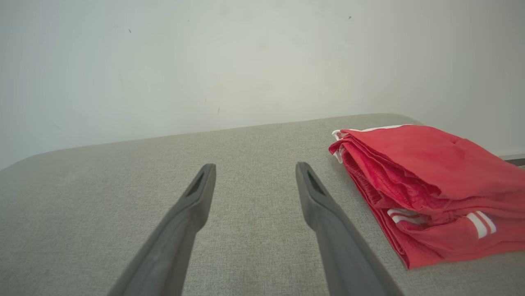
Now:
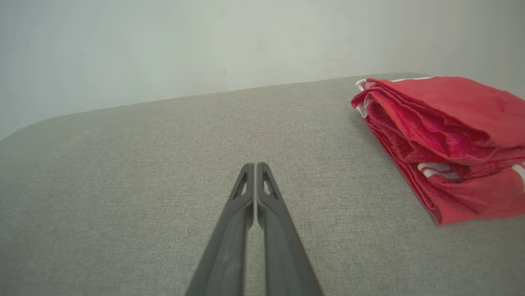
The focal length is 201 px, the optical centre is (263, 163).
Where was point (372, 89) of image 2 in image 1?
[344, 140]
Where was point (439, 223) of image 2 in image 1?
[408, 267]
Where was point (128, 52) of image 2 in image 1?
[128, 92]
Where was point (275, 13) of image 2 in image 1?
[264, 61]
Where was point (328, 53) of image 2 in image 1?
[313, 95]
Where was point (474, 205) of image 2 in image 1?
[438, 250]
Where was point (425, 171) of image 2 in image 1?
[393, 217]
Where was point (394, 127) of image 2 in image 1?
[365, 175]
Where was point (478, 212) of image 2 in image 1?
[443, 256]
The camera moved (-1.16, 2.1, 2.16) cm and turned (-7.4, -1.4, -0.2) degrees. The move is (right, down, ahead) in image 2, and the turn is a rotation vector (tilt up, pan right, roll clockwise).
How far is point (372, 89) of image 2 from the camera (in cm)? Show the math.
Same point in image 1: (344, 140)
Lens distortion: small
Without the rotation = (344, 140) rotated by (7.4, 1.4, 0.2) degrees = (352, 113)
Shift in y = 113 - 89 = 24 px
Pixels from centre = 113 - 163 = -50 px
Depth = (focal length · move down - pixels from centre · move ahead) / shift = (201 · 2.1 - (-50) · 2.16) / 24 = (422.1 - (-108)) / 24 = 530.1 / 24 = 22.1 cm
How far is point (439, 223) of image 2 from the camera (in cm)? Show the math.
Same point in image 1: (408, 267)
Lens distortion: too large to triangulate
Estimated depth ≈ 15.8 cm
